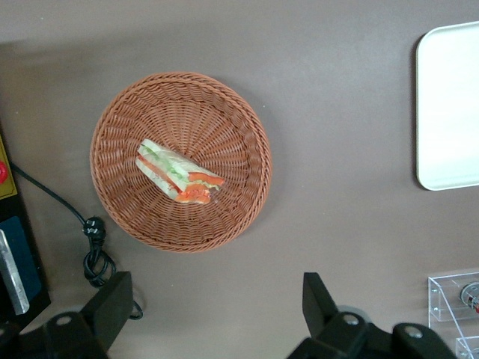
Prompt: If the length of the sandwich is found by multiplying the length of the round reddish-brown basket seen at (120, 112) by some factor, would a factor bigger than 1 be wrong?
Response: yes

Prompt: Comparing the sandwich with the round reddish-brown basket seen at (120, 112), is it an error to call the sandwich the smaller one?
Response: no

